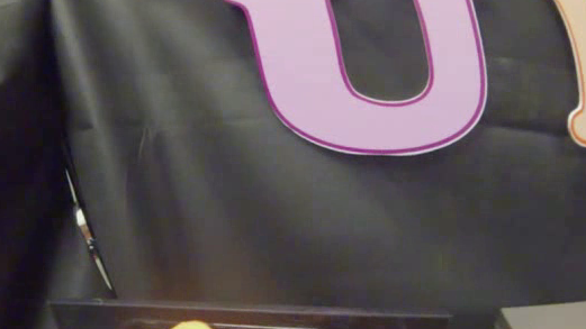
Camera-wise, the surface at (118, 96) or the surface at (59, 314), which is closer? Answer in JSON. -> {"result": "surface at (59, 314)"}
How far are the surface at (32, 250) and the surface at (118, 96) from each other, in cm? Roughly is fine. Answer in JSON. -> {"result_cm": 25}
Which one is closer up, the surface at (129, 134) or the surface at (32, 250)? Answer in JSON. -> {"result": "surface at (32, 250)"}
What's the z-distance of the surface at (212, 207) from the camera, in cm? Roughly is fine. Answer in JSON. -> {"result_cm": 49}
camera-to-surface at (118, 203) minus camera-to-surface at (19, 35), in cm? Roughly is fine. Answer in JSON. -> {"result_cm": 11}
